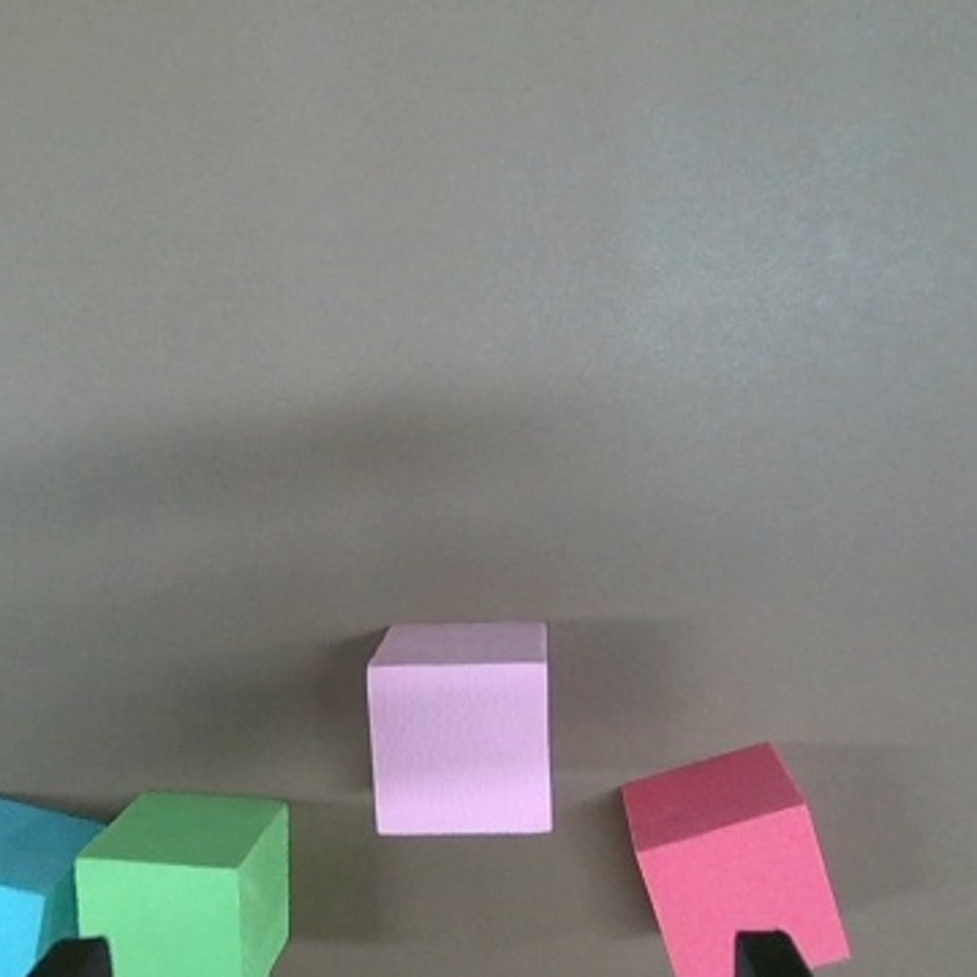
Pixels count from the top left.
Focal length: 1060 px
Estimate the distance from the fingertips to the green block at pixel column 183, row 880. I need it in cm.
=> roughly 23 centimeters
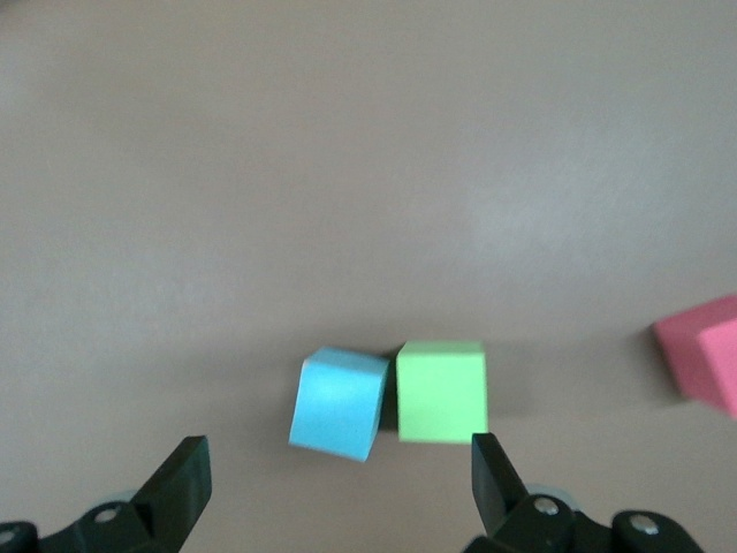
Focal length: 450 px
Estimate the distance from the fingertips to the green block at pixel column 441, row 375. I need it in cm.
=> roughly 15 centimeters
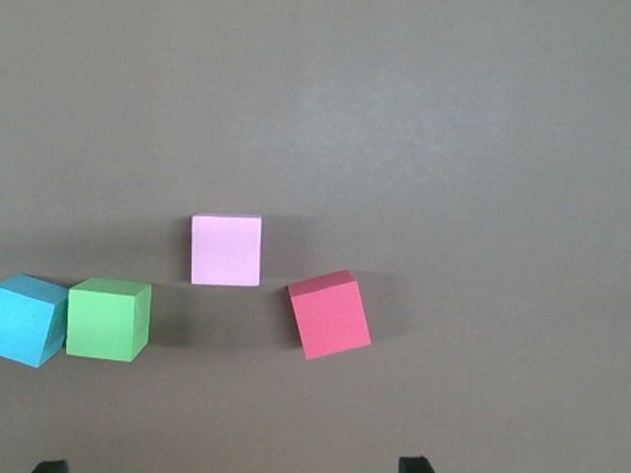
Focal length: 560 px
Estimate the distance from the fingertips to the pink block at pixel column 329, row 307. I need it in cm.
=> roughly 33 centimeters
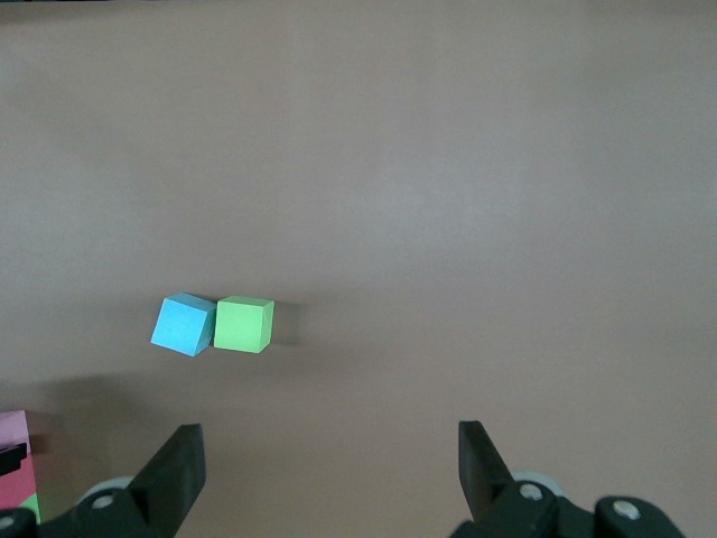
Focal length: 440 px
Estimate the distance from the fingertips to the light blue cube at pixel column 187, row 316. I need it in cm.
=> roughly 44 centimeters
